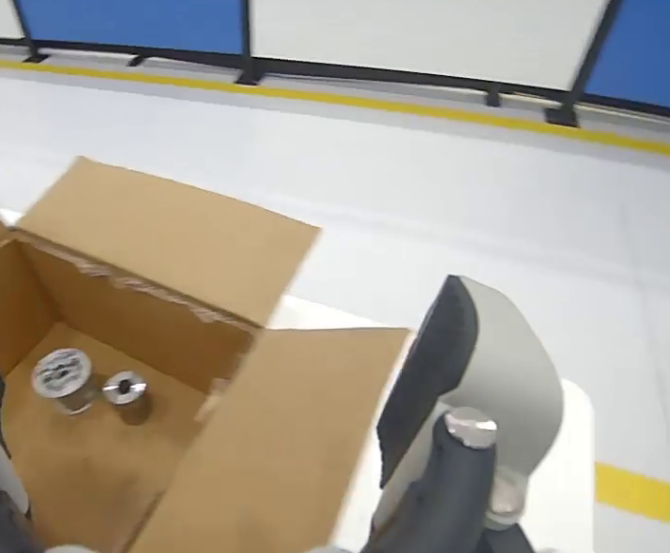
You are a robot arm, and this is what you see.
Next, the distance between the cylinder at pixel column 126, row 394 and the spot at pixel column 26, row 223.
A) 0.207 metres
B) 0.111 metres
A
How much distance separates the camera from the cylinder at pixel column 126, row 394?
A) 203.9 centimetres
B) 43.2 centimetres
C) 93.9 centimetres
B
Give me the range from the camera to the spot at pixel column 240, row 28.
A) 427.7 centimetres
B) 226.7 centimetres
B
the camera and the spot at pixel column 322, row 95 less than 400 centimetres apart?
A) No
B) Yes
B
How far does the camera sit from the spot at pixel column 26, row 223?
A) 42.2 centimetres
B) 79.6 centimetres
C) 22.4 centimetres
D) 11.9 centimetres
A
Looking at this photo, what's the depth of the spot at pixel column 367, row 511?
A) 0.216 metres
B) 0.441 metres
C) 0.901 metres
B
